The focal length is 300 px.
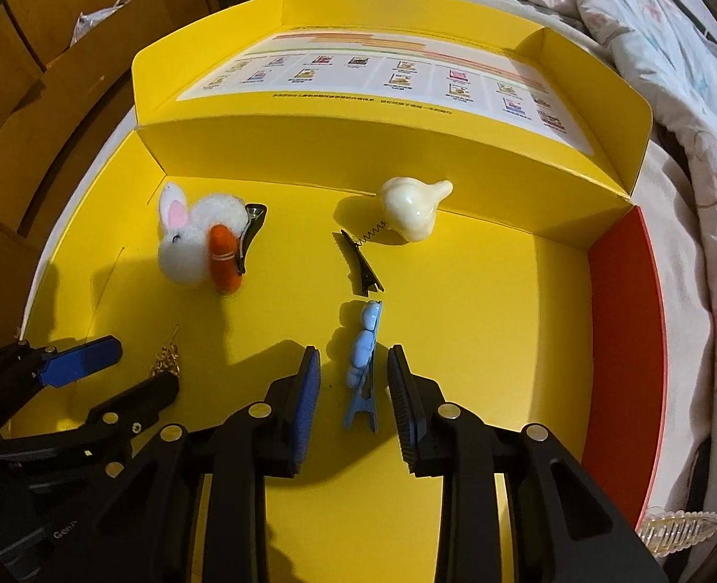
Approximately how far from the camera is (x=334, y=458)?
0.116m

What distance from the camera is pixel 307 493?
110 millimetres

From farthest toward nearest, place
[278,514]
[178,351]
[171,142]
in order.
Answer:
1. [171,142]
2. [178,351]
3. [278,514]

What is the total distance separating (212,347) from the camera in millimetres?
137

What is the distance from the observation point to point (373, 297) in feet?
0.472

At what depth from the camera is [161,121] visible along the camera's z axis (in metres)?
0.142

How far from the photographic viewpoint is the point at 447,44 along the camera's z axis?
202 mm

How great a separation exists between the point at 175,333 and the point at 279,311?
2.49 inches

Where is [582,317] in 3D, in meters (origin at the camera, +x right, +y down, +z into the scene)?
(0.128, 0.016, 0.134)

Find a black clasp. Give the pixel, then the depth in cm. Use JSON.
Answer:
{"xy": [365, 274], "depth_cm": 14.2}

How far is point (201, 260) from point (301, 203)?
0.071 m

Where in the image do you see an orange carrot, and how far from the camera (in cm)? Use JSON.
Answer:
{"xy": [225, 261], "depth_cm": 12.5}

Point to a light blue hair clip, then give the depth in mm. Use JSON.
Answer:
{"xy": [365, 357], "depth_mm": 120}

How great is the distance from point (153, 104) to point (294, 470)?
24.1cm

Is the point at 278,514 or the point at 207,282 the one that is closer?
the point at 278,514

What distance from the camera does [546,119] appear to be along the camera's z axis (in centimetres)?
13.4

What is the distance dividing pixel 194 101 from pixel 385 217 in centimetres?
15.6

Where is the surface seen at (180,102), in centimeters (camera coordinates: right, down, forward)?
(-12.6, -13.3, 15.2)

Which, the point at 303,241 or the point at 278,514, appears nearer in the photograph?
the point at 278,514

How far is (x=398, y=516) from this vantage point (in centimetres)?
10.4

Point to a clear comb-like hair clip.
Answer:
[681, 531]
